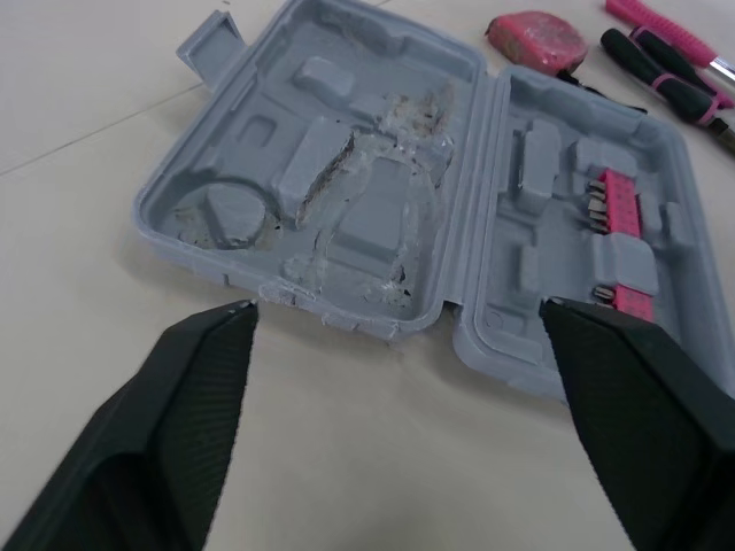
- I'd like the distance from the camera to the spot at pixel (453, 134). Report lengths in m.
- 0.249 meters.
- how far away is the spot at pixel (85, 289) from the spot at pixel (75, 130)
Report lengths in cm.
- 8.6 centimeters.
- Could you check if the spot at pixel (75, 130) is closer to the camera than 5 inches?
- No.
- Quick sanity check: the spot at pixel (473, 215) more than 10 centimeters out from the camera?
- Yes.
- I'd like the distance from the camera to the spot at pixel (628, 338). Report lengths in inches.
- 2.8 inches.
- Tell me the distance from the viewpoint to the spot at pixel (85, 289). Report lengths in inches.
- 6.6 inches.
